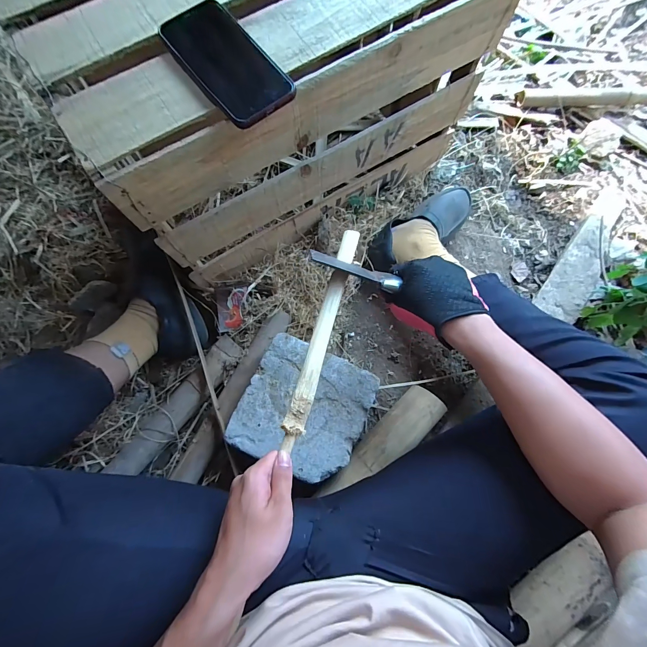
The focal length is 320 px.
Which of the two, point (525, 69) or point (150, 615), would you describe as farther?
point (525, 69)

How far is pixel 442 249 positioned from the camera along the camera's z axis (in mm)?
569

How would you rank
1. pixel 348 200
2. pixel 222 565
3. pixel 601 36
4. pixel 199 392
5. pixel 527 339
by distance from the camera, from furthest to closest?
pixel 601 36 → pixel 348 200 → pixel 199 392 → pixel 527 339 → pixel 222 565

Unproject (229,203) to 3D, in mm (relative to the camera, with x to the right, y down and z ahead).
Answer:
(-139, -177, 468)

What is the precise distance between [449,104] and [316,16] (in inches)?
11.18

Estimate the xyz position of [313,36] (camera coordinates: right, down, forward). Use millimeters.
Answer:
(-12, -329, 363)

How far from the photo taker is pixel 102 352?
0.477 m

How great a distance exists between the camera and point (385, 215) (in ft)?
2.121

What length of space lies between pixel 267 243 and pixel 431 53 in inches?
15.02

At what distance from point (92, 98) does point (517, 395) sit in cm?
55.3

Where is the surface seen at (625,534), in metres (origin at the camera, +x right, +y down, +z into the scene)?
(0.257, 0.179, 0.270)

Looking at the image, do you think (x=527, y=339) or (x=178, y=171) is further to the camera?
(x=527, y=339)

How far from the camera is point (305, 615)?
0.280 meters

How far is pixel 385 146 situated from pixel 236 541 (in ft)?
1.943

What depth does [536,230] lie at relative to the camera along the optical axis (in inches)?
28.27

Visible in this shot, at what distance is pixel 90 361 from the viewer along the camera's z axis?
45.4 cm

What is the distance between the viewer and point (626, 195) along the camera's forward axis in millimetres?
712

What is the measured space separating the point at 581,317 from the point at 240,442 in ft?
2.159

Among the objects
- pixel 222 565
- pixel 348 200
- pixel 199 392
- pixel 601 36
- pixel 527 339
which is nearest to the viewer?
pixel 222 565

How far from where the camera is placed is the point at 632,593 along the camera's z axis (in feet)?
0.734

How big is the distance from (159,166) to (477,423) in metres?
0.485

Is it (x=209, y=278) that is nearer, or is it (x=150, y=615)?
(x=150, y=615)

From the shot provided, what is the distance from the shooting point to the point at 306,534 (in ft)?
1.172
